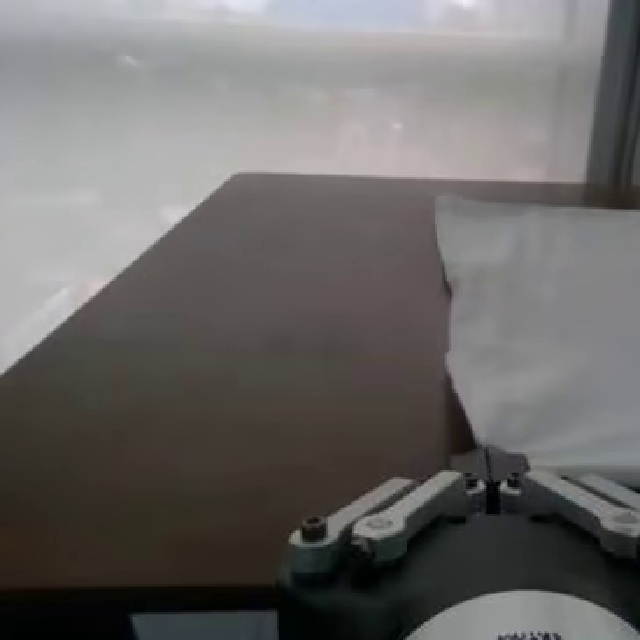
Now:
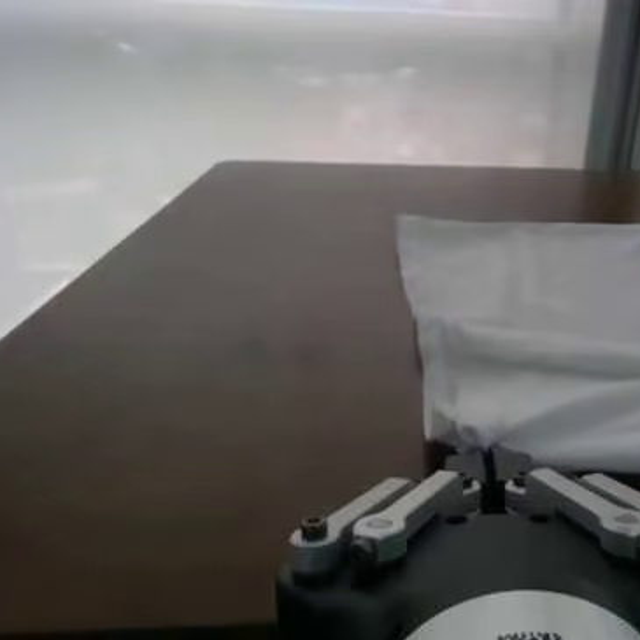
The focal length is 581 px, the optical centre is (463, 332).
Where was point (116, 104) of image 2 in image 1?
[122, 117]
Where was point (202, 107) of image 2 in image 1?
[207, 121]
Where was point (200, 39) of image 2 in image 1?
[206, 54]
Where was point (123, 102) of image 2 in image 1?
[129, 115]
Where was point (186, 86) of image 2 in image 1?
[192, 100]
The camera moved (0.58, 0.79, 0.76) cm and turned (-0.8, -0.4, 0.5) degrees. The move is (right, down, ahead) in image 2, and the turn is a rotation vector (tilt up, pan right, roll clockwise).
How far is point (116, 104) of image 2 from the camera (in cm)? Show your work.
Match in image 1: (122, 117)
Lens distortion: small
Without the rotation = (122, 117) rotated by (0.8, 0.4, -0.5) degrees = (124, 112)
Disparity in x = 124 − 116 = 8 px, too small to triangulate
Estimated depth ≈ 84.7 cm
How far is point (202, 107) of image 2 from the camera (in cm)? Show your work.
Match in image 1: (207, 121)
Lens distortion: small
Without the rotation = (207, 121) rotated by (0.8, 0.4, -0.5) degrees = (209, 115)
Disparity in y = 115 − 107 = 8 px, too small to triangulate
Estimated depth ≈ 85.5 cm
